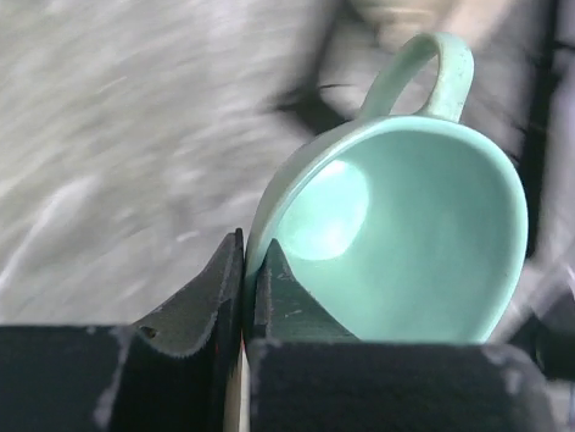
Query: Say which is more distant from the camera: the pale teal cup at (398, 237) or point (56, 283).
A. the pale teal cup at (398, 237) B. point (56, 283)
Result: B
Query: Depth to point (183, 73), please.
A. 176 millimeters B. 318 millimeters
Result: B
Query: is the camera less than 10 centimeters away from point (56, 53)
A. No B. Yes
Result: A
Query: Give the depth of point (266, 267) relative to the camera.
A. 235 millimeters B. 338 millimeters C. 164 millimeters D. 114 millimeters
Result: D
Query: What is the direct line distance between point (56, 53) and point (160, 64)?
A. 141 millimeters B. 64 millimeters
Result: B
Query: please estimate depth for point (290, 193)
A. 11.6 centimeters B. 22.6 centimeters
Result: A
